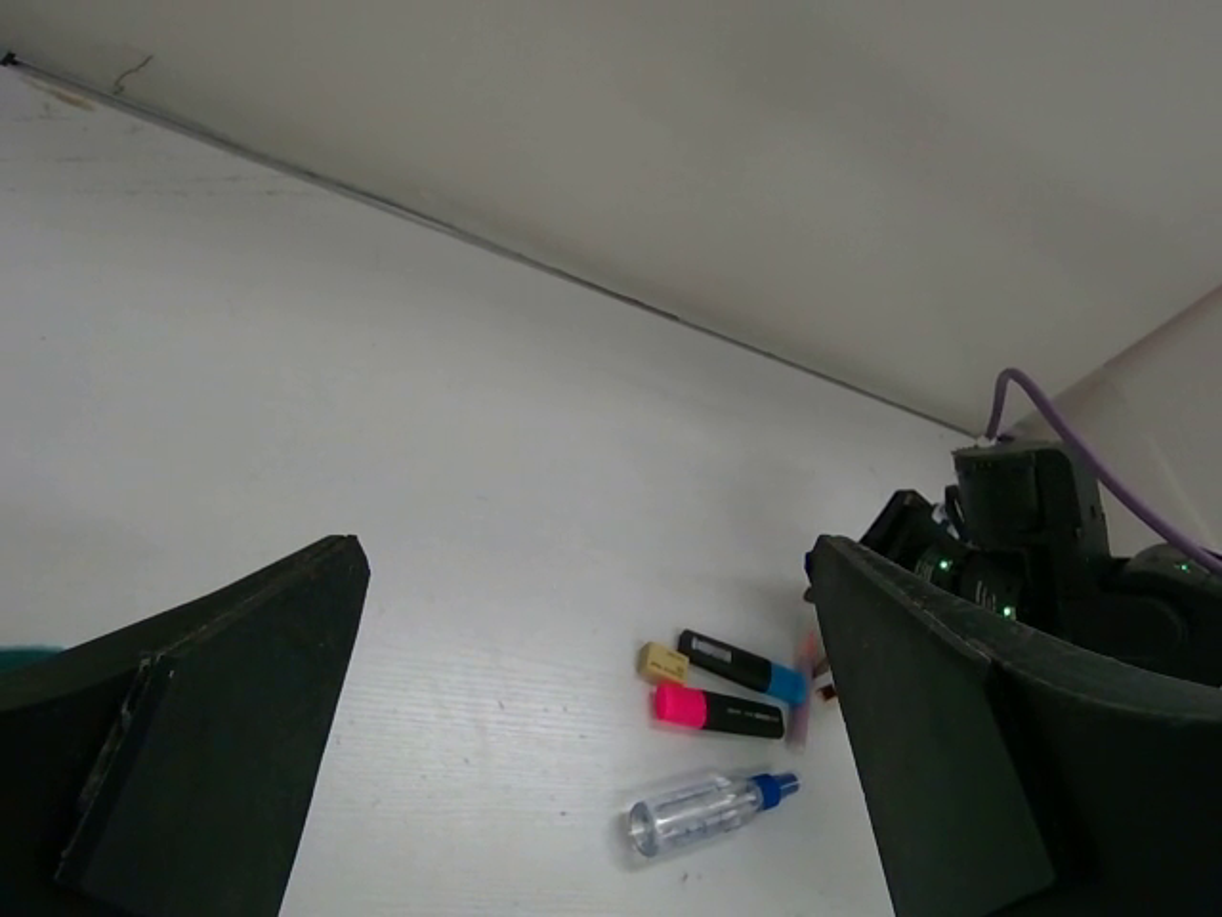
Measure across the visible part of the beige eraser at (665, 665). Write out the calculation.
Physical span ≈ 3.5 cm
Endpoints: (640, 657), (686, 672)
Span in the image = sqrt((686 - 640)^2 + (672 - 657)^2) = 48 px
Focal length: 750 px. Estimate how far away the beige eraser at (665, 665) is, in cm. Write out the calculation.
Depth = focal length * physical span / span in the image = 750 * 3.5 / 48 = 54.7 cm
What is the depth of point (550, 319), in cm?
68.0
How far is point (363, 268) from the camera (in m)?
0.602
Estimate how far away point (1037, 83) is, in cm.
61.0
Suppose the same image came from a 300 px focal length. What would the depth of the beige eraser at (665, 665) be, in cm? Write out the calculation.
Depth = focal length * physical span / span in the image = 300 * 3.5 / 48 = 21.9 cm
